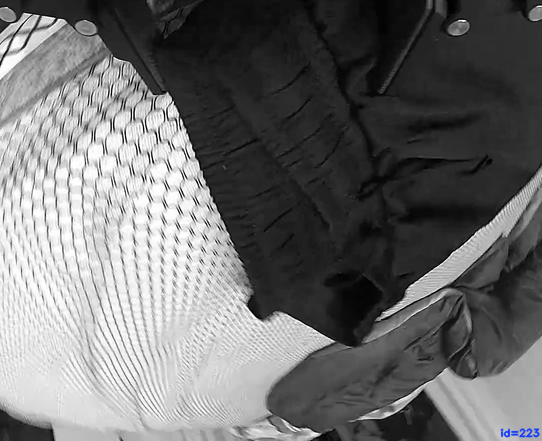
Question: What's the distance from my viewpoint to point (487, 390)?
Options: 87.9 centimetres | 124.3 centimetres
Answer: 124.3 centimetres

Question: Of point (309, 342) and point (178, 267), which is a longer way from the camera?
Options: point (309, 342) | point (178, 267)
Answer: point (309, 342)

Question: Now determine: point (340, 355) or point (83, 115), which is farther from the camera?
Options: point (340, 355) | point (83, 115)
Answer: point (340, 355)

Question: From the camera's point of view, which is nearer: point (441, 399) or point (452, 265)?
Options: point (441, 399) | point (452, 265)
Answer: point (452, 265)

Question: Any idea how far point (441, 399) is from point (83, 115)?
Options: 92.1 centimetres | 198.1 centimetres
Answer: 198.1 centimetres

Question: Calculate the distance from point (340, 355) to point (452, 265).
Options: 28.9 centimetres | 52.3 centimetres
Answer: 28.9 centimetres

